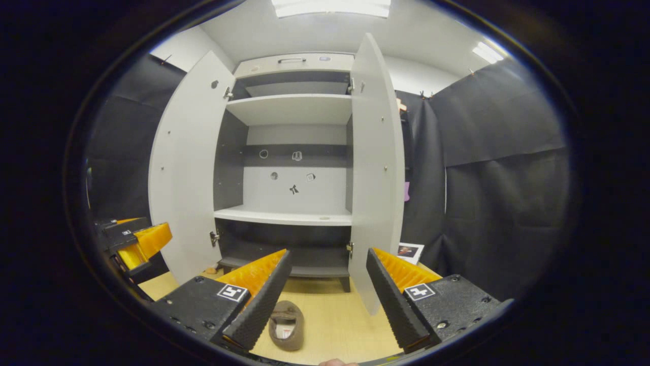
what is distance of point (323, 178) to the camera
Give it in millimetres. About 729 millimetres.
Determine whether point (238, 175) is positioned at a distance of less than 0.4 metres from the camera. nope
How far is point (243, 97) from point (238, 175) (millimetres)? Roughly 408 millimetres in a straight line.
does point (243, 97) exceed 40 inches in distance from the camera nope
